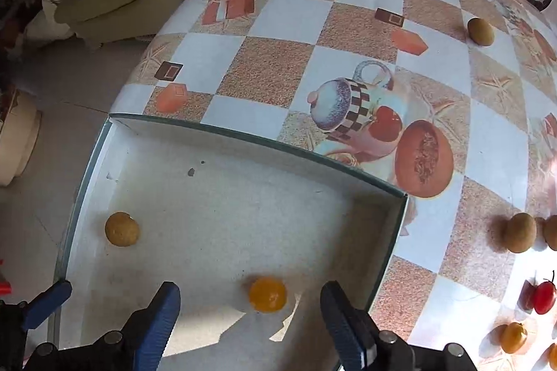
### Which one is more in the foreground, the white tray at [397, 220] or the orange fruit at [267, 294]?
[a] the orange fruit
[b] the white tray
b

### Does the orange fruit at [267, 294] surpass 1 cm in width?
[a] Yes
[b] No
a

### If I drew a straight line from the orange fruit at [267, 294] to the white tray at [397, 220], how long would it be?
[a] 4 cm
[b] 3 cm
[c] 8 cm
[d] 13 cm
c

